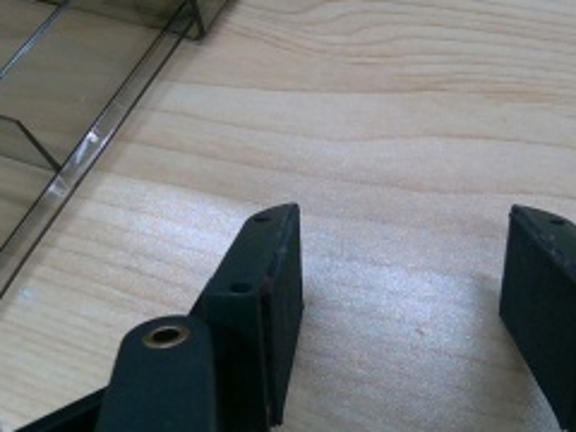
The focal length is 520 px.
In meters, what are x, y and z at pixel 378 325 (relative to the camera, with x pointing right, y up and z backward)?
(0.019, -0.022, -0.105)

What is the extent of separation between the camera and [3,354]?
0.112 metres

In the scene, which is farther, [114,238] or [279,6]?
[279,6]

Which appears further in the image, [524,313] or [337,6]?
[337,6]

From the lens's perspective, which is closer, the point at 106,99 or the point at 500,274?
the point at 500,274

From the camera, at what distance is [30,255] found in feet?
0.406

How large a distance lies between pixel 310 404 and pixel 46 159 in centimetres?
8.7

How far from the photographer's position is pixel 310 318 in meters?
0.108

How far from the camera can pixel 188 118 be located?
0.461 feet

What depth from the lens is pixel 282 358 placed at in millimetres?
77

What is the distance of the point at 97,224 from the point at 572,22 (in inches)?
5.58

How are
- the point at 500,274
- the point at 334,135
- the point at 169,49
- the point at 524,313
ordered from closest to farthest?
1. the point at 524,313
2. the point at 500,274
3. the point at 334,135
4. the point at 169,49

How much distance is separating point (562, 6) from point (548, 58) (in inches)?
0.97

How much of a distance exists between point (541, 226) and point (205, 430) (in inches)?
2.36

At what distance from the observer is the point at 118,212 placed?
12.7 cm

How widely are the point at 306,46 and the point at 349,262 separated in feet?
0.228

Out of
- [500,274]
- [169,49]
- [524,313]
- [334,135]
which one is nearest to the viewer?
[524,313]

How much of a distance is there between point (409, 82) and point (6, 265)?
10.6 cm

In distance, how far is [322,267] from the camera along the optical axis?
113 millimetres

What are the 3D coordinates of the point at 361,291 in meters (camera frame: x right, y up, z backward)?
(0.016, -0.016, -0.109)

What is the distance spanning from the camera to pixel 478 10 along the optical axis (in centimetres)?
15.2

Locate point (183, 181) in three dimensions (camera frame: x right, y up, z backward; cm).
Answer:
(-2.4, 0.8, -13.0)

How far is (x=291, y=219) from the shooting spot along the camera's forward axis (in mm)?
90
